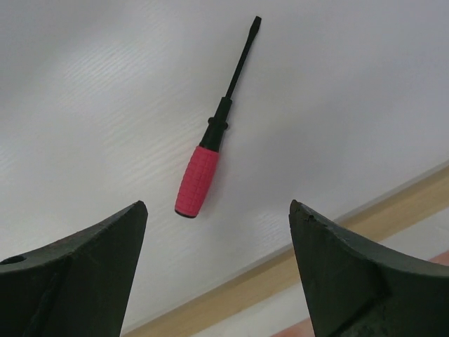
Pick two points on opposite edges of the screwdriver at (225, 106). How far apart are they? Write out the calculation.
True size ≈ 16.0 cm
Edges: (182, 215), (261, 19)
Size in pixels = √((261 − 182)² + (215 − 19)²) = 211 px
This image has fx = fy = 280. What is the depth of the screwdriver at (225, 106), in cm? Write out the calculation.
Depth = focal length × true size / size in pixels = 280 × 16.0 / 211 = 21.2 cm
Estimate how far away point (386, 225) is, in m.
0.211
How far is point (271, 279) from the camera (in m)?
0.223
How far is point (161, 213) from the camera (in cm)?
22.9
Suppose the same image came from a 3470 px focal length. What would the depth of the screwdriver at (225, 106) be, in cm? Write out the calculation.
Depth = focal length × true size / size in pixels = 3470 × 16.0 / 211 = 263.1 cm
